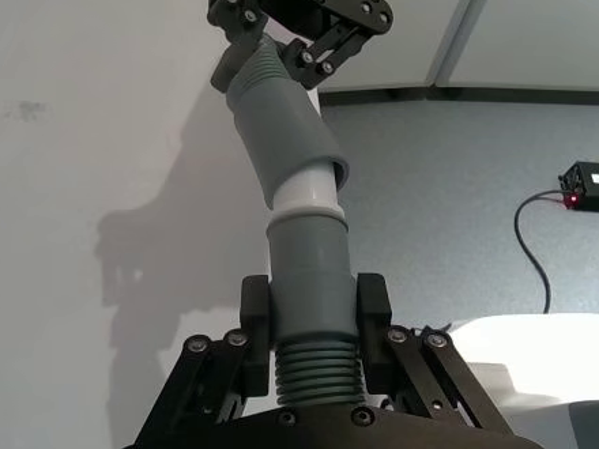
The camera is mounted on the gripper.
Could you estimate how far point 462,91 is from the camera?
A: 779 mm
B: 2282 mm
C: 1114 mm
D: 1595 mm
D
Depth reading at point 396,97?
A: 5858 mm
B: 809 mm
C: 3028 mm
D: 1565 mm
D
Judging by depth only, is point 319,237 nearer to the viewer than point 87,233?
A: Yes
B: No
A
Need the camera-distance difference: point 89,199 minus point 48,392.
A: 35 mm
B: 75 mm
B
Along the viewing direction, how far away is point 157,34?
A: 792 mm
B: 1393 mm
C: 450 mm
C
